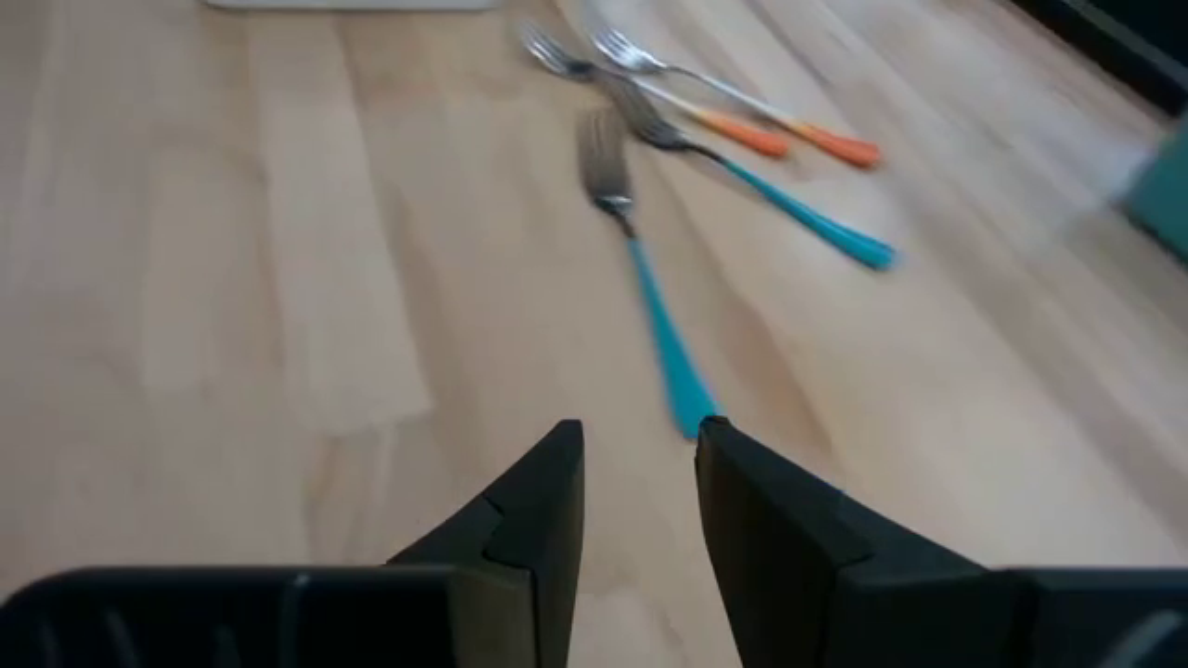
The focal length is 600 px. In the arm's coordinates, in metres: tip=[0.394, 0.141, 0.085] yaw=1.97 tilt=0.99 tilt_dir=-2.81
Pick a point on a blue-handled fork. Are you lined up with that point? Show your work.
Blue-handled fork: pixel (650, 288)
Where the gripper would land, going straight down: (590, 583)
Error right in the image ≈ 0.025 m
Error up in the image ≈ 0.122 m
Image right, in the arm's axes = (cos(yaw), sin(yaw)) = (cos(1.97), sin(1.97)) = (-0.389, 0.921)
Image up, in the arm's axes = (-sin(yaw), cos(yaw)) = (-0.921, -0.389)
Move = error right × image right + error up × image up = 0.025 × (-0.389, 0.921) + 0.122 × (-0.921, -0.389) = (-0.122, -0.024) m
Goal = tip + move = (0.394, 0.141) + (-0.122, -0.024) = (0.272, 0.117) m
Distance to move = √((-0.122)² + (-0.024)²) = 0.124 m
Lined up (within 0.02 m)? 0.124 ≥ 0.02, so no
